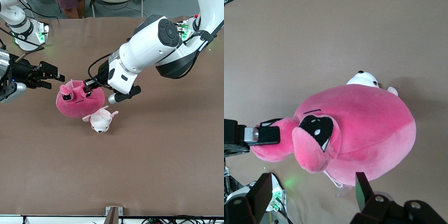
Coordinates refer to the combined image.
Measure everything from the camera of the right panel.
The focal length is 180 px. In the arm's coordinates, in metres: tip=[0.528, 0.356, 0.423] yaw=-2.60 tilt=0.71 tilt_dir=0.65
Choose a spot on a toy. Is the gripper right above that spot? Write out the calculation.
Toy: at (362, 135)
Where the gripper would land: (346, 158)
Gap right in the image ≈ 0.010 m
Gap up in the image ≈ 0.024 m
Image right, in the arm's axes = (cos(yaw), sin(yaw)) = (cos(-2.60), sin(-2.60)) = (-0.857, -0.516)
Image up, in the arm's axes = (-sin(yaw), cos(yaw)) = (0.516, -0.857)
Move = gap right × image right + gap up × image up = 0.010 × (-0.857, -0.516) + 0.024 × (0.516, -0.857) = (0.004, -0.026) m
New position = tip + move = (0.528, 0.356) + (0.004, -0.026) = (0.532, 0.330) m
Length of the move = √(0.004² + (-0.026)²) = 0.026 m
Lined up (within 0.02 m)? 0.026 ≥ 0.02, so no
